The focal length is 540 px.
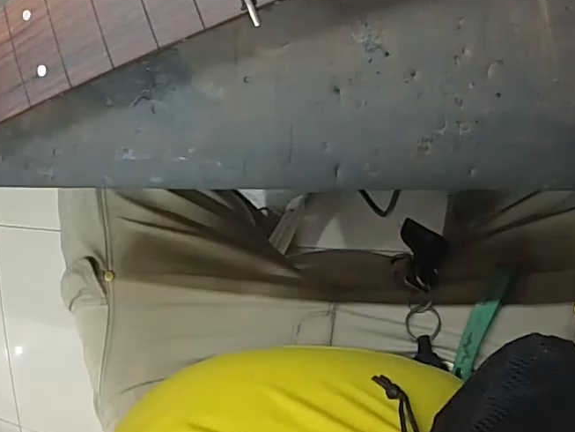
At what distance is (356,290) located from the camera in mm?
480

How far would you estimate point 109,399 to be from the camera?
1.578 feet

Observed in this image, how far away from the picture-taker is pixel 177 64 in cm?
22.8

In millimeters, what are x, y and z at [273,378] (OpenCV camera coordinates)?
(-6, 110, 359)

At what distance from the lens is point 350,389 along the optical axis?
33.9 cm

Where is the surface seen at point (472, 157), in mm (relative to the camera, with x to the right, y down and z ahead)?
(75, -22, 207)

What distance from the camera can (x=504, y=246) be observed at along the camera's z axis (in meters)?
0.41

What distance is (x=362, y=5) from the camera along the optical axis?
20.5 cm

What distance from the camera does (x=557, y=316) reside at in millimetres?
389

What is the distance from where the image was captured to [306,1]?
0.21 meters

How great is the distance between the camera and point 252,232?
511 millimetres
